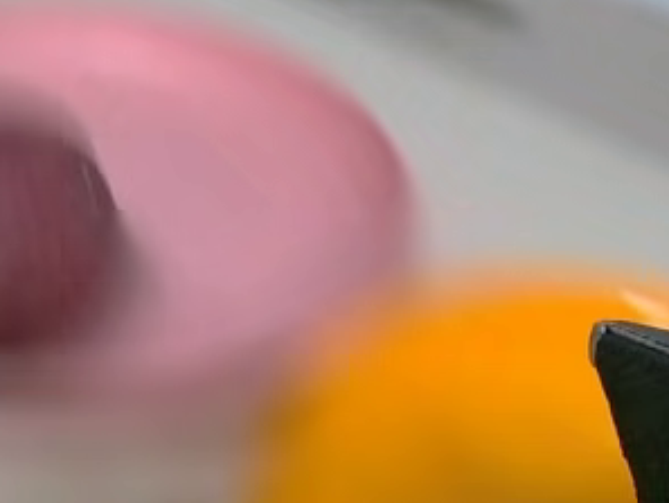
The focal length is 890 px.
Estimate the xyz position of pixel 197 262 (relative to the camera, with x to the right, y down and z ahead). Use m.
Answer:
(-0.038, 0.003, 0.243)

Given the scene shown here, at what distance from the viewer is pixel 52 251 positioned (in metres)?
0.196

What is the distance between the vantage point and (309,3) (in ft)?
1.485

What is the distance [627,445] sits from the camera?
10.1 centimetres

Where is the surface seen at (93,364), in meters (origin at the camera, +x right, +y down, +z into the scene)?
(-0.055, 0.026, 0.197)

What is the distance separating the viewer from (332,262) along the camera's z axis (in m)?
0.258

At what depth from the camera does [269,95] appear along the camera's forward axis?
12.96 inches

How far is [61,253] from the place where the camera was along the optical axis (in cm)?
19.8

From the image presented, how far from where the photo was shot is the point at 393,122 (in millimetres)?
360

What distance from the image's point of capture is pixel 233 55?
34.9 centimetres

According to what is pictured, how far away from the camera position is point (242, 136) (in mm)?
306

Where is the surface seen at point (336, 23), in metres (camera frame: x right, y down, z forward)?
(0.000, -0.109, 0.442)
